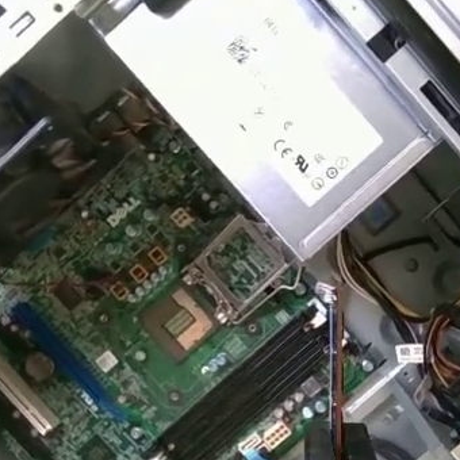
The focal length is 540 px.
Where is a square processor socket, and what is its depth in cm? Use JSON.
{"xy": [179, 322], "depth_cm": 37.8}
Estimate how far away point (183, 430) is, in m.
0.379
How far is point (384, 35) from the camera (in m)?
0.218
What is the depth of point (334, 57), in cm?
22.6
